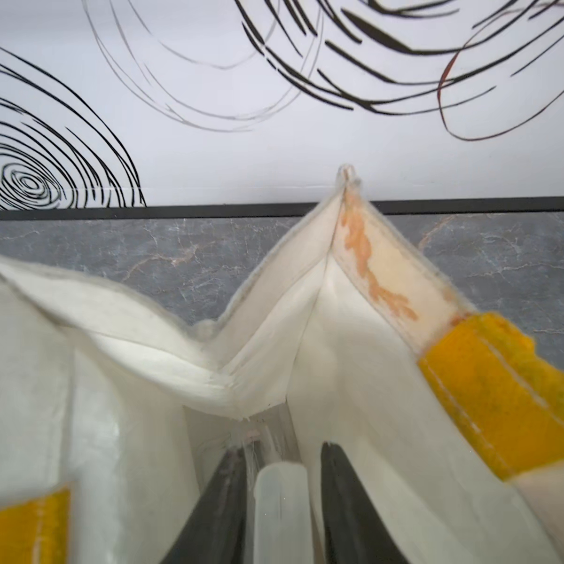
Q1. What's the planar correction from the current tool axis to the yellow strap @ (506, 390) in m?
A1. 0.062 meters to the right, then 0.023 meters up.

